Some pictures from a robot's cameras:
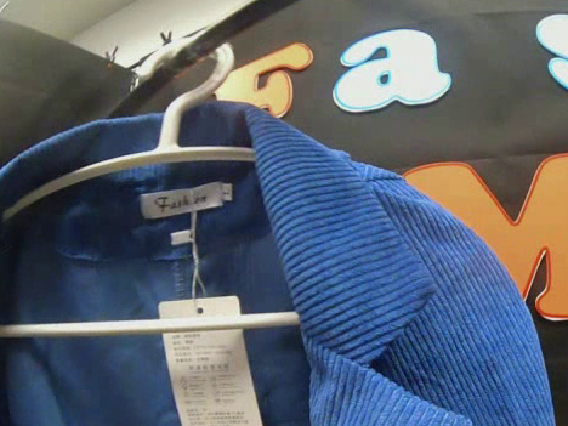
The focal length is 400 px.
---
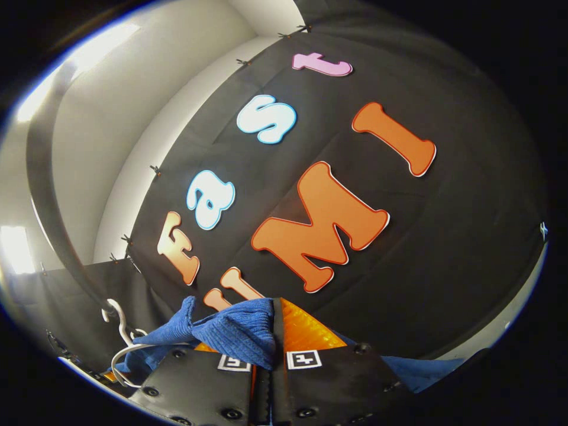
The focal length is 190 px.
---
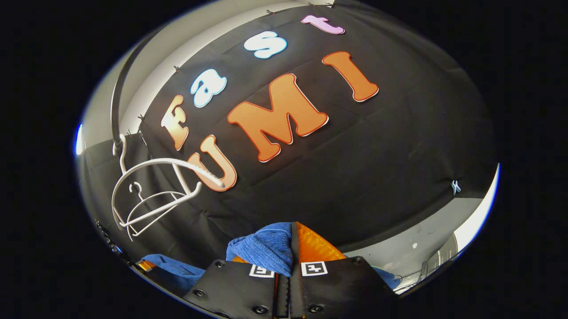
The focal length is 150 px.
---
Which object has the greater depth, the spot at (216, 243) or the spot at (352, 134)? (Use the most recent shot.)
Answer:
The spot at (216, 243)
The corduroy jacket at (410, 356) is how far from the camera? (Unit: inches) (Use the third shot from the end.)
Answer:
Roughly 6.5 inches
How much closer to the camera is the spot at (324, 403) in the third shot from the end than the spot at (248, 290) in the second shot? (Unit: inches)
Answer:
18.5 inches
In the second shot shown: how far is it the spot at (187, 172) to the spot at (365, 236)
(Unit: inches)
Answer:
Roughly 30.5 inches
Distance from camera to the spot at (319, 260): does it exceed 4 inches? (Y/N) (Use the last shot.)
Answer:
N
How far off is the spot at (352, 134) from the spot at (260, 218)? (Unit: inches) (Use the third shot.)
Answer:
Roughly 27.1 inches
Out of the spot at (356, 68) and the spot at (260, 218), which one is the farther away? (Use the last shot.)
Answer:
The spot at (260, 218)
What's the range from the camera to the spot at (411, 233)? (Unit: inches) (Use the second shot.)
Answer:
Roughly 19.2 inches
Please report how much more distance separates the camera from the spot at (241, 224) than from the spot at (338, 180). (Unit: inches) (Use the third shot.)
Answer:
Roughly 5.2 inches
